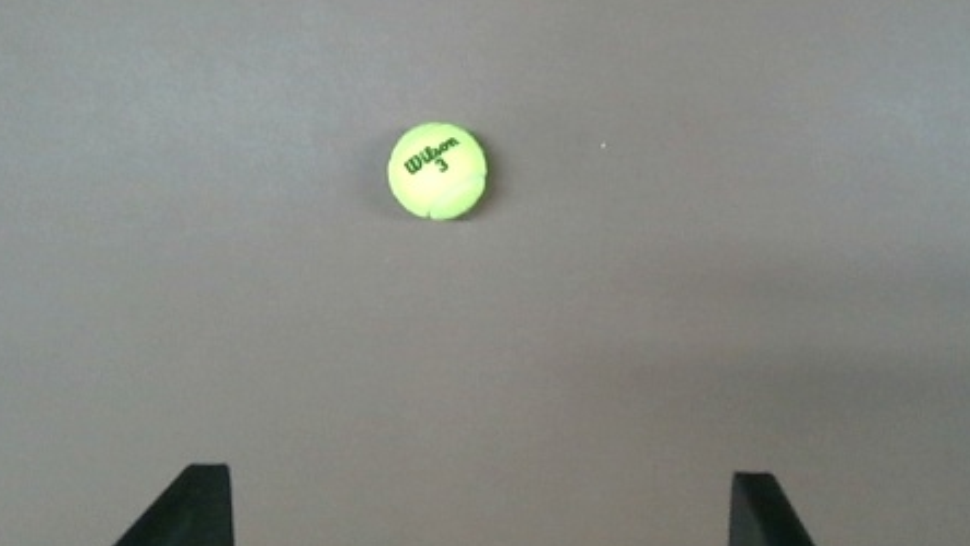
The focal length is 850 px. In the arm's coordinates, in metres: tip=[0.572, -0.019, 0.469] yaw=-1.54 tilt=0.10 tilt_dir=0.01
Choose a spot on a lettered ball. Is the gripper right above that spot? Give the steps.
Lettered ball: at (438, 169)
Where the gripper would land: (522, 287)
Error right in the image ≈ -0.054 m
Error up in the image ≈ 0.088 m
Image right, in the arm's axes = (cos(yaw), sin(yaw)) = (cos(-1.54), sin(-1.54)) = (0.031, -1.000)
Image up, in the arm's axes = (-sin(yaw), cos(yaw)) = (1.000, 0.031)
Move = error right × image right + error up × image up = -0.054 × (0.031, -1.000) + 0.088 × (1.000, 0.031) = (0.086, 0.057) m
New position = tip + move = (0.572, -0.019) + (0.086, 0.057) = (0.658, 0.038) m
Distance to move = √(0.086² + 0.057²) = 0.103 m
Lined up (within 0.02 m)? 0.103 ≥ 0.02, so no
